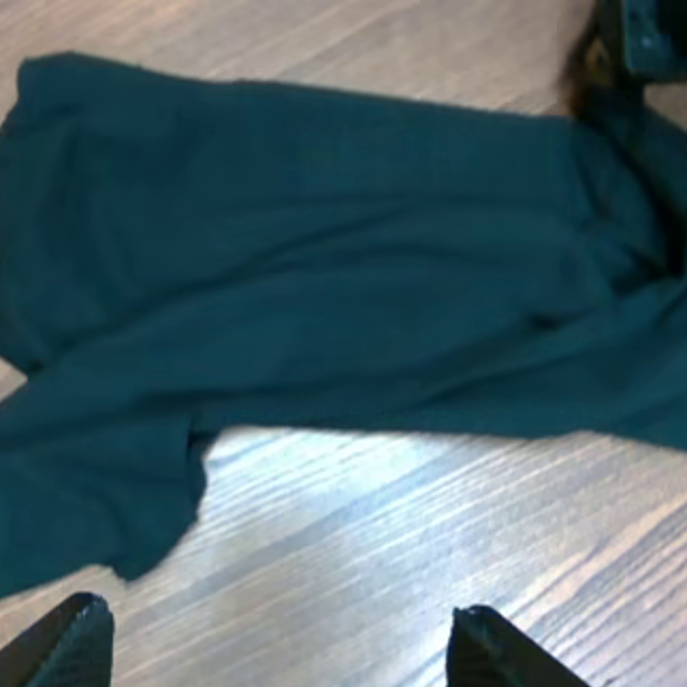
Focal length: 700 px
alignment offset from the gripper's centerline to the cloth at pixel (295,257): 0.006 m right, 0.053 m down.
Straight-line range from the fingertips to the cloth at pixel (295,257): 0.380 m.
